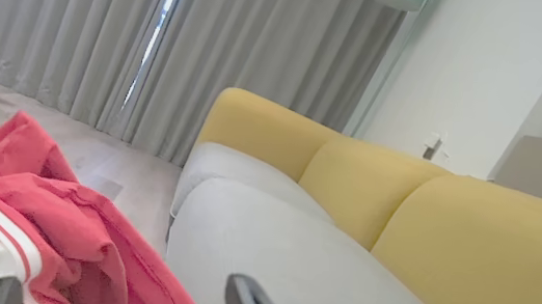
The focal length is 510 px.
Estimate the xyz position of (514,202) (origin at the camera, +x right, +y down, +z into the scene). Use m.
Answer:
(0.560, 0.131, 1.391)

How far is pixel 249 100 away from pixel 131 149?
3.179ft

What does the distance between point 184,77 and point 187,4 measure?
1.540 ft

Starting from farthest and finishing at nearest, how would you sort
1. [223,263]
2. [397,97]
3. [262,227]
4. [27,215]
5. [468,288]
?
[397,97], [468,288], [262,227], [223,263], [27,215]

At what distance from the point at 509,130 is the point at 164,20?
2.343 m

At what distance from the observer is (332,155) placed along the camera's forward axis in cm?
268.2

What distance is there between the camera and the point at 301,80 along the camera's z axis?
3.826m

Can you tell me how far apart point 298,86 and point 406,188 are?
2064mm

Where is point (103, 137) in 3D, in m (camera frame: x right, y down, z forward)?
(-1.100, -0.123, 3.354)

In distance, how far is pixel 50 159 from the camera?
32.4cm

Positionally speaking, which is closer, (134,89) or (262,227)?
(262,227)

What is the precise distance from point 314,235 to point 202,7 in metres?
2.712

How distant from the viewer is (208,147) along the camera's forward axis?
2610 mm

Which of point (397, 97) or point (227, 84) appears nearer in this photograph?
point (397, 97)

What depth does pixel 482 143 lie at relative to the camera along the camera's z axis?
2203mm

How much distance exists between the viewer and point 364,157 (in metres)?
2.300

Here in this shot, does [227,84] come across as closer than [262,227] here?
No

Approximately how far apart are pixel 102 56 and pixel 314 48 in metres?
1.441

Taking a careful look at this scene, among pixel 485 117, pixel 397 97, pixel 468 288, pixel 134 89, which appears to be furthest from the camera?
pixel 134 89

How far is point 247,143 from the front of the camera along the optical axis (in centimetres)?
294.9

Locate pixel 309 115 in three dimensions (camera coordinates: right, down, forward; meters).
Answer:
(0.247, -0.239, 3.849)

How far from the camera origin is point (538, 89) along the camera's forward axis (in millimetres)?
2079

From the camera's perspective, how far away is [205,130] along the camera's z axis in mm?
3005
